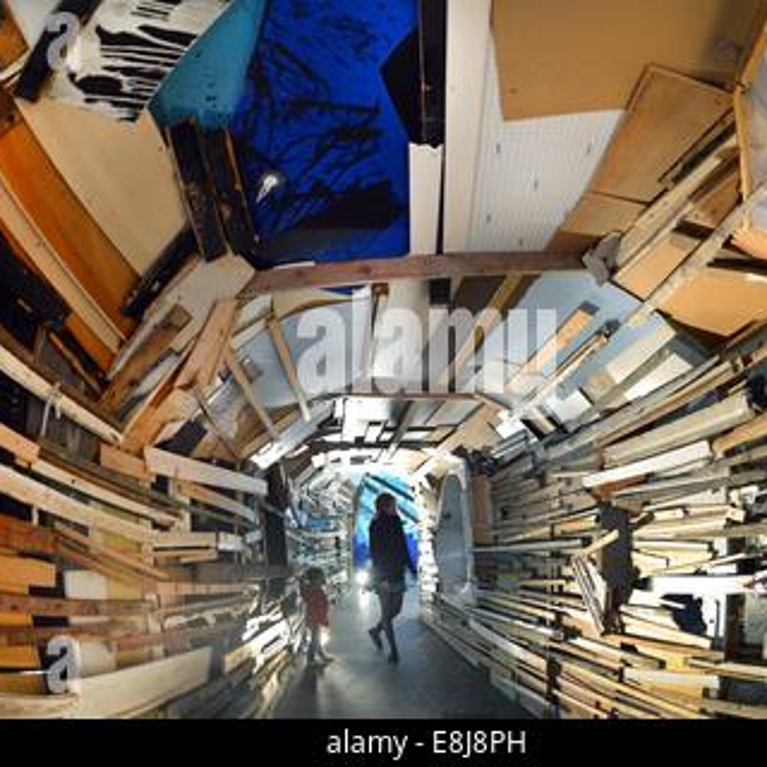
wondering how long the wooden plank at <408, 272> is
Use m. -> 1.8 m
What is the distance between the camera and the wooden plank at <408, 272>? Use m. -> 3.8 m
